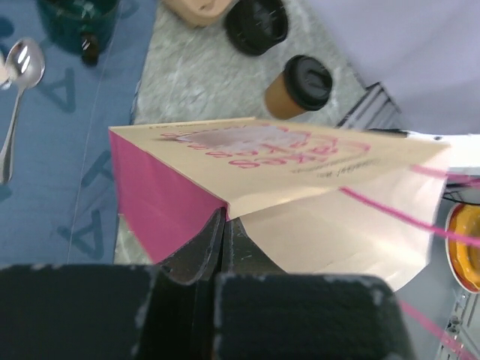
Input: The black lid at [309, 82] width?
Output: 83 mm
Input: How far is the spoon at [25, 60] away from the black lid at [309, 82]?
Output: 367 mm
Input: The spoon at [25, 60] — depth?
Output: 341 mm
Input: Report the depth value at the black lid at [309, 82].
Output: 435 mm
